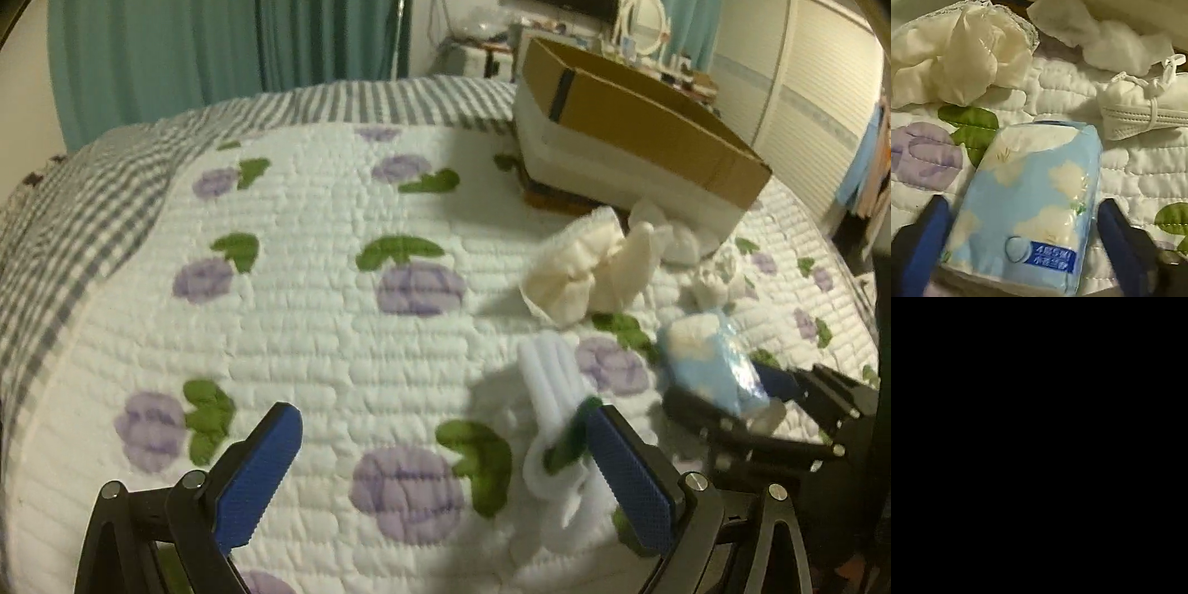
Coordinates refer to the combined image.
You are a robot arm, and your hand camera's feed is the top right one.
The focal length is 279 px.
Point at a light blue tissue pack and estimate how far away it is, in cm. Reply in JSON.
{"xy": [1029, 209], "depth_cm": 9.6}
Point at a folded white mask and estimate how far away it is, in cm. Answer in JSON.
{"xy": [1151, 105], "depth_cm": 13.2}
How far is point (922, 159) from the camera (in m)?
0.139
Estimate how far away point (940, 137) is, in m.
0.148
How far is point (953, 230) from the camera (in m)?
0.102
